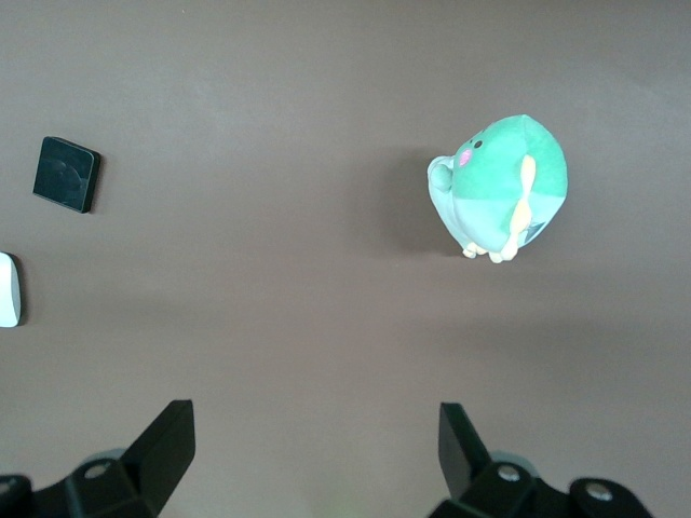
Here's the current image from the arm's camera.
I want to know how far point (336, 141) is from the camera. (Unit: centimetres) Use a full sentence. In this image, the depth of point (336, 141) is roughly 54.1 cm.
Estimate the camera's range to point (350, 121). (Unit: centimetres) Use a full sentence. Seen from the camera, point (350, 121) lies at a depth of 53.4 cm.
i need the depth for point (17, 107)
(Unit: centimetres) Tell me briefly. Along the camera's viewing axis, point (17, 107) is 55.9 cm out.
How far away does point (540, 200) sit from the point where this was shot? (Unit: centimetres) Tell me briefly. The image puts point (540, 200) at a depth of 36.1 cm.
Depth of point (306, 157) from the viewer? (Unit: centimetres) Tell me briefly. The z-distance from the camera to point (306, 157) is 54.7 cm.
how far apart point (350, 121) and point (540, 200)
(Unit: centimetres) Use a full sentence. Measured in 3D, the distance from point (350, 121) to point (540, 200) is 27.0 cm.
